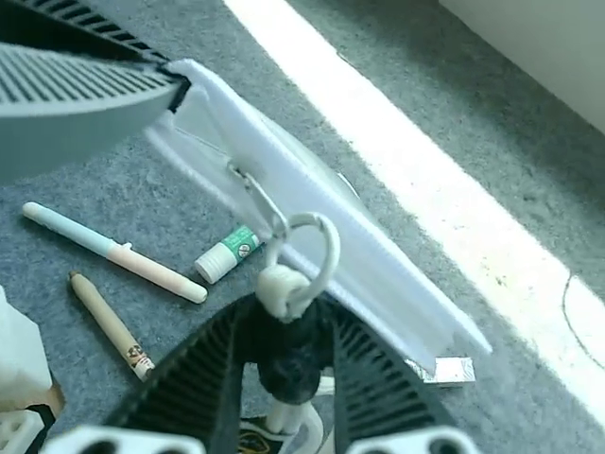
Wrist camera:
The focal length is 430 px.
**which is deeper point [572, 392] or point [194, 364]**
Point [572, 392]

**What is the depth value of point [546, 202]?**
~37.9 cm

**Find the depth of point [532, 195].**
~38.0 cm

**How far is point [549, 54] from where the picture was taken?**
~44.5 cm

**Who's farther from the camera here, point [561, 409] or point [206, 402]?**
Point [561, 409]

**Not the pixel distance, the real one: how far is point [549, 54] from point [206, 402]?**
~49.6 cm

